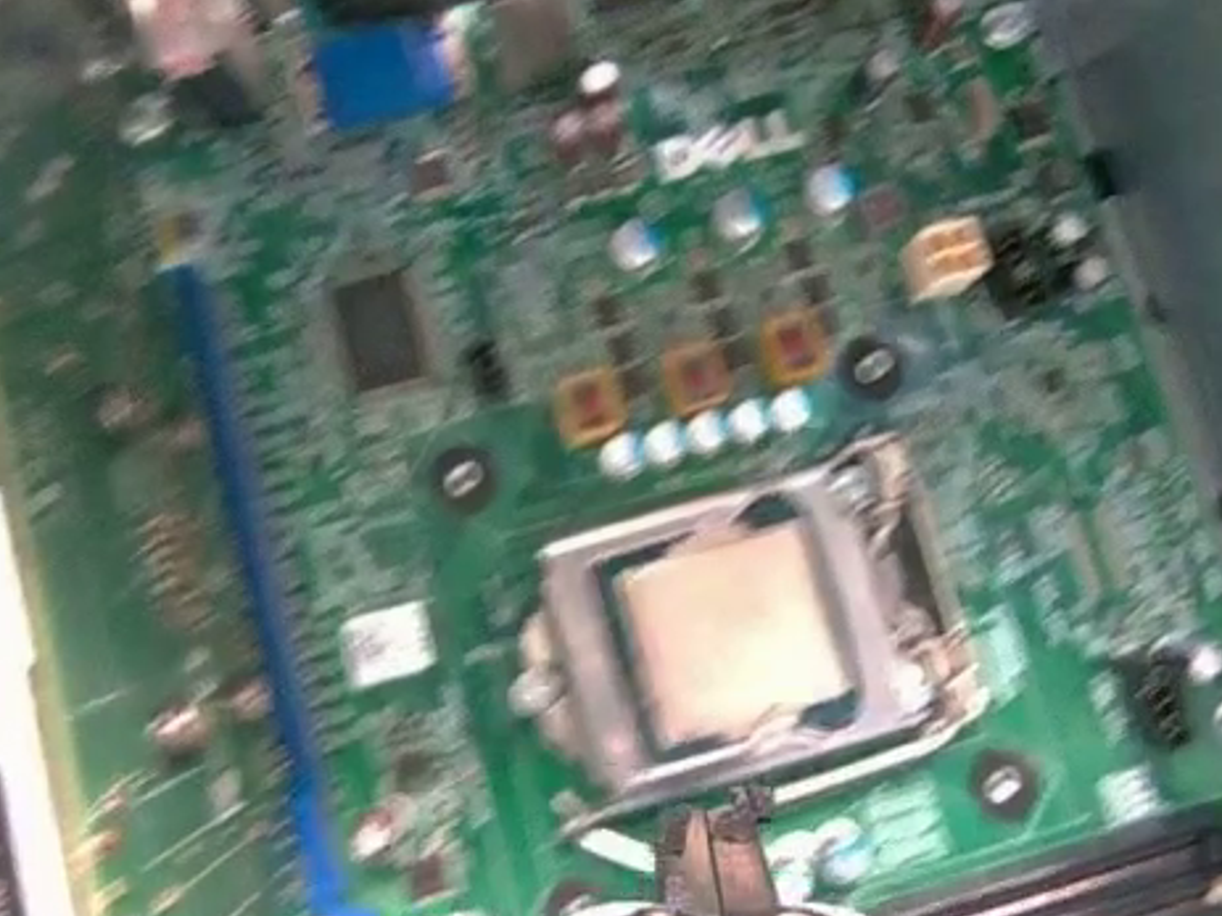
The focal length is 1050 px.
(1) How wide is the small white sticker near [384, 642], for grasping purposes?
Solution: 15 mm
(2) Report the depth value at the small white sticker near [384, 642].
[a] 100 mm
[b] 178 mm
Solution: b
